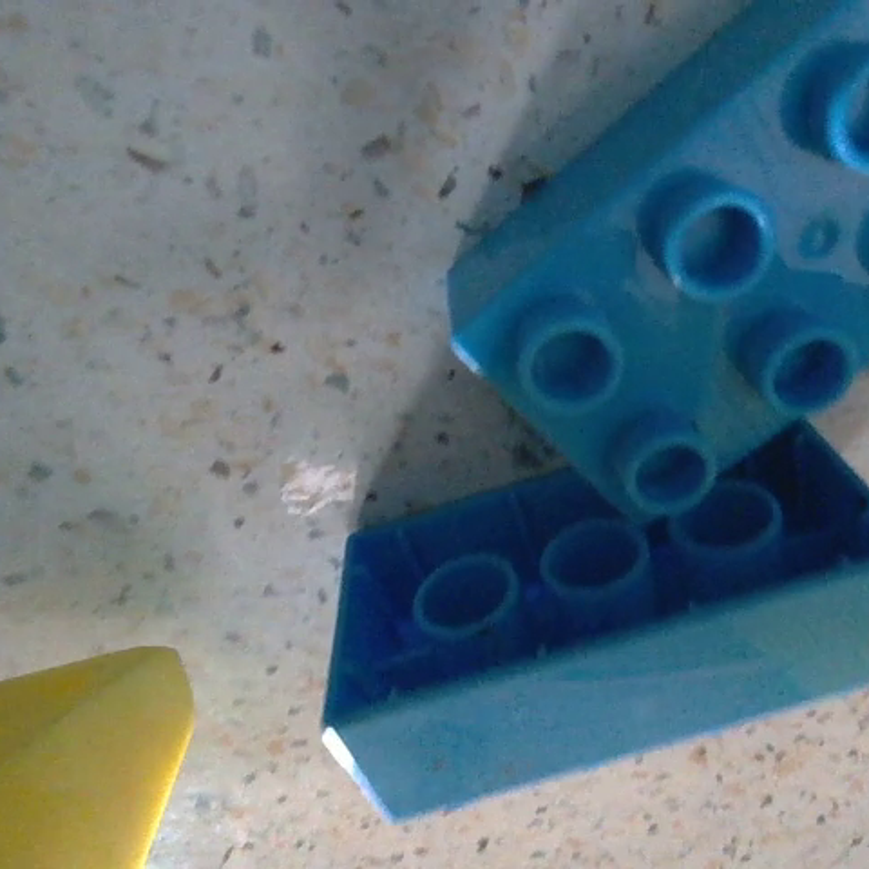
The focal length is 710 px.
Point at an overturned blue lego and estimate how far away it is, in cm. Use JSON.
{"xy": [618, 634], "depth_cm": 7.3}
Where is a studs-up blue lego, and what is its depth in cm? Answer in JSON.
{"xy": [763, 272], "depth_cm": 6.1}
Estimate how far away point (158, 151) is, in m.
0.071
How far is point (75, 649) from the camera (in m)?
0.102
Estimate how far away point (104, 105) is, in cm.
6.8
